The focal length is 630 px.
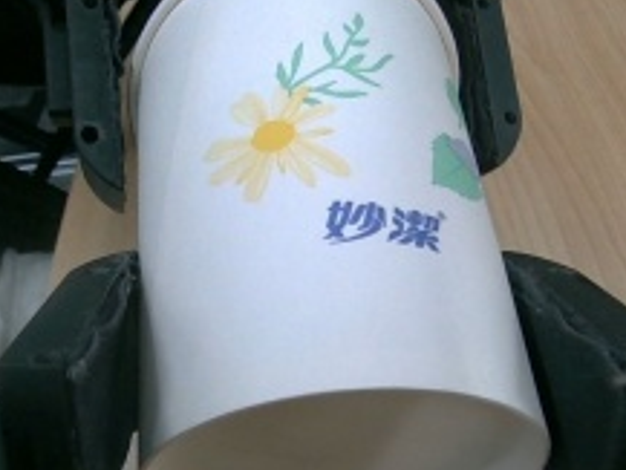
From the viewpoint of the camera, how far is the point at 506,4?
0.382m

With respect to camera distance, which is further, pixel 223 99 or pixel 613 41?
pixel 613 41

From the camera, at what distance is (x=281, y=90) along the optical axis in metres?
0.085

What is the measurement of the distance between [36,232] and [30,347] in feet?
0.968

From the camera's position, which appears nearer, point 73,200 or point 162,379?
point 162,379

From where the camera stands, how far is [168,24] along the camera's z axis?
10.4 centimetres

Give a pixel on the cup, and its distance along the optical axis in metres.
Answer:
(327, 266), 0.071 metres

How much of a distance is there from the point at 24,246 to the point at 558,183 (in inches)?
10.71

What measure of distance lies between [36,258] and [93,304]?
0.276 meters

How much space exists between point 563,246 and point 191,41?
212 millimetres

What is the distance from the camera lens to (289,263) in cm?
7.2

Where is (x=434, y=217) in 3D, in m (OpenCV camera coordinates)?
(0.015, -0.002, 0.079)

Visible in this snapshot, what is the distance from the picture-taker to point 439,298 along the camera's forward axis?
7.3cm

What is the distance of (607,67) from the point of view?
0.336 metres

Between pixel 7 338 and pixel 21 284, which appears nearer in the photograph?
pixel 7 338

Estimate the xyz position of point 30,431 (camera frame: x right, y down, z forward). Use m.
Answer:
(-0.030, 0.021, 0.063)

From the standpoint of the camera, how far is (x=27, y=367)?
0.061 m

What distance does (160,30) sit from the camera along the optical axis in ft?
0.377
